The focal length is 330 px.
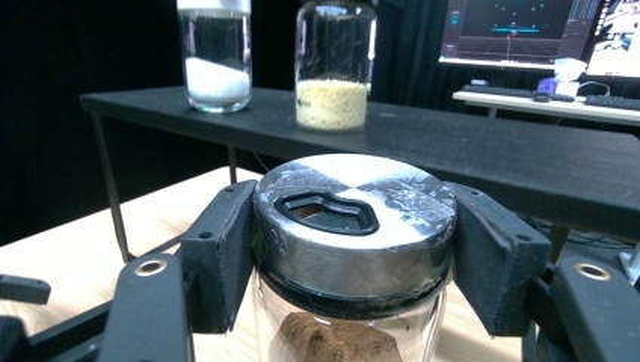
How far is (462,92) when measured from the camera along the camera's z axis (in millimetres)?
1472

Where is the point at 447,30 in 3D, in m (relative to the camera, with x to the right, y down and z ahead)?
(0.646, -0.759, 1.632)

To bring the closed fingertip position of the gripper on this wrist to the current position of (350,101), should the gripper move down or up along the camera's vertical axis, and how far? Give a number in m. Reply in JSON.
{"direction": "up", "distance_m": 0.066}

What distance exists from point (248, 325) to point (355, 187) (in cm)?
30.5

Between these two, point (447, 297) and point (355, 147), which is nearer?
point (355, 147)

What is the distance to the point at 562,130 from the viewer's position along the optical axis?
11.47 inches

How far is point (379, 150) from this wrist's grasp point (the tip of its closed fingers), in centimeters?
10.0

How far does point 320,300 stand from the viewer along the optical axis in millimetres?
72

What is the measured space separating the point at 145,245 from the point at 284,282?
0.465 metres

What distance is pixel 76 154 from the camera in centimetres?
105.3

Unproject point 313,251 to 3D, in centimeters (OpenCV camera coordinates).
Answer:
(-0.1, 1.5, 7.0)

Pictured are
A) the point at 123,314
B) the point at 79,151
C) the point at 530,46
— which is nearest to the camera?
the point at 123,314

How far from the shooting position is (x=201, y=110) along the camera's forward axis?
0.292 metres

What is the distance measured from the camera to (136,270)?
63mm

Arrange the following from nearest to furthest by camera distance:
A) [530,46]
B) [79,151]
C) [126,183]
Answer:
[79,151], [126,183], [530,46]

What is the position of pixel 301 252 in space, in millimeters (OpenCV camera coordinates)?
(-4, 15, 72)

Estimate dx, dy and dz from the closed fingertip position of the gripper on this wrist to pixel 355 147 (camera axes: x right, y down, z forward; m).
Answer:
(0.014, -0.031, 0.096)

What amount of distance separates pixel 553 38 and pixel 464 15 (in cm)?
40.0

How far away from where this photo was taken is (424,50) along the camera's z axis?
199.0 centimetres

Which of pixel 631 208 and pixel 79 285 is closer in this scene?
pixel 631 208

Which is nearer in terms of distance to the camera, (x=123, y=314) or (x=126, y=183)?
(x=123, y=314)

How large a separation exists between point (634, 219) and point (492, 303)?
0.395 ft

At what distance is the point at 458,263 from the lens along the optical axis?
8.8 centimetres

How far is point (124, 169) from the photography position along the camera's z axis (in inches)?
47.33

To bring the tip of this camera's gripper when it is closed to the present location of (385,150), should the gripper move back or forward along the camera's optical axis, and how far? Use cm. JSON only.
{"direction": "forward", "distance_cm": 9.2}

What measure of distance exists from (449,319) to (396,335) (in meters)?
0.336
